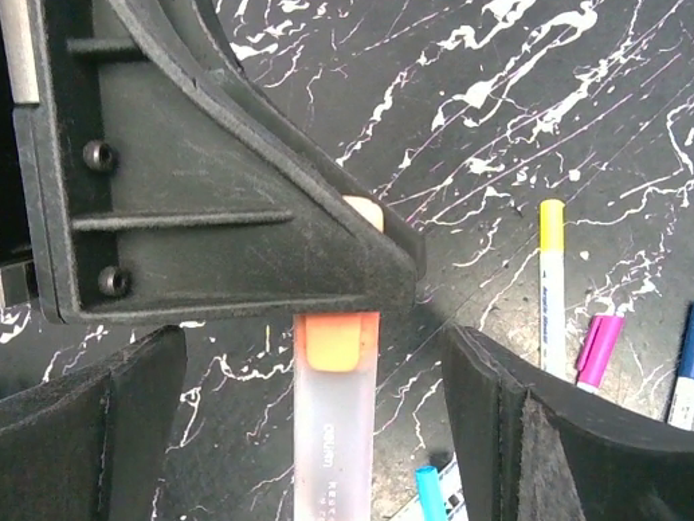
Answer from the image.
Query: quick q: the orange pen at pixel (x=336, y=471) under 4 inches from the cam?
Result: No
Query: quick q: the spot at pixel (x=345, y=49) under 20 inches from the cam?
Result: Yes
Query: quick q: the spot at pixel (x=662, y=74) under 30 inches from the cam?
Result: Yes
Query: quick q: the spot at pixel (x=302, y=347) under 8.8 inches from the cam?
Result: Yes
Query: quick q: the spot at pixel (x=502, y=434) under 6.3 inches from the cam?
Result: Yes
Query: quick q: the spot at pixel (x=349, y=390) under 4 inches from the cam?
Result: No
